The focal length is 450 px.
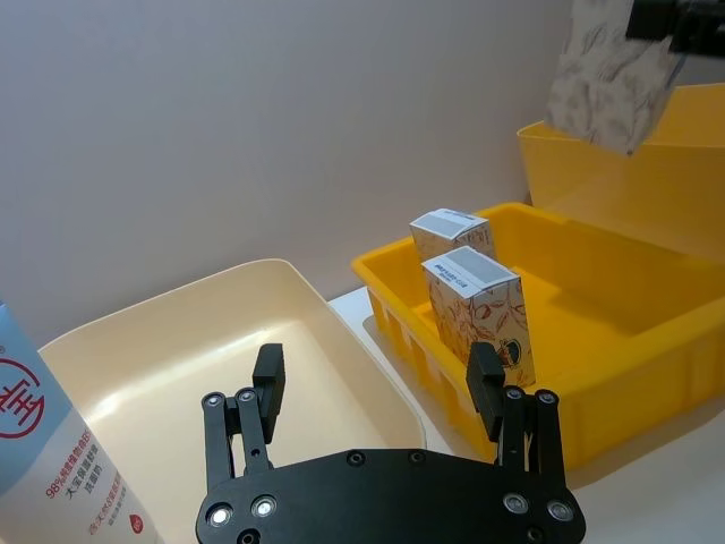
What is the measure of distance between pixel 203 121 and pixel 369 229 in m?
0.20

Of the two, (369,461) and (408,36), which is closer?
(369,461)

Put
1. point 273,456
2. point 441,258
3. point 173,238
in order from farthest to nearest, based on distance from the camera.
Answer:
point 173,238, point 273,456, point 441,258

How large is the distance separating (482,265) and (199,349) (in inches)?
12.29

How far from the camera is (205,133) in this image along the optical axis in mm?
415

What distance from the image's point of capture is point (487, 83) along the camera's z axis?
19.86 inches

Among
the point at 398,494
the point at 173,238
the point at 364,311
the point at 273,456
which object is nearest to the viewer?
the point at 398,494

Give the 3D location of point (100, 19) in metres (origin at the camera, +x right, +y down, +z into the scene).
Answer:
(-0.213, -0.207, 0.360)

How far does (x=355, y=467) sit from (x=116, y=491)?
0.17 metres

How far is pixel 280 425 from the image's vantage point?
340mm

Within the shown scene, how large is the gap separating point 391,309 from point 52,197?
1.029ft

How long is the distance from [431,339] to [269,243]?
9.89 inches

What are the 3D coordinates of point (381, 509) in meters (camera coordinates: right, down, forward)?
(0.005, 0.059, 0.111)

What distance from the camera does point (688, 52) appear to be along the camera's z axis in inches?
8.04

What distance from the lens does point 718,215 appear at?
0.33 metres

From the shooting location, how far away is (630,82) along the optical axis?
245mm

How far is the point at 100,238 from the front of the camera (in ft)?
1.35

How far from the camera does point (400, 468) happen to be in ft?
0.40

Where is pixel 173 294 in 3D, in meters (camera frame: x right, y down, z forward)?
(-0.184, 0.020, 0.436)

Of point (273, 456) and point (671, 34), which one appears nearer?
point (671, 34)

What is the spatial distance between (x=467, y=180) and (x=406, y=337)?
27.7 cm

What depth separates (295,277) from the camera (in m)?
0.42

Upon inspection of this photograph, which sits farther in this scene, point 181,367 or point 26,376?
point 181,367
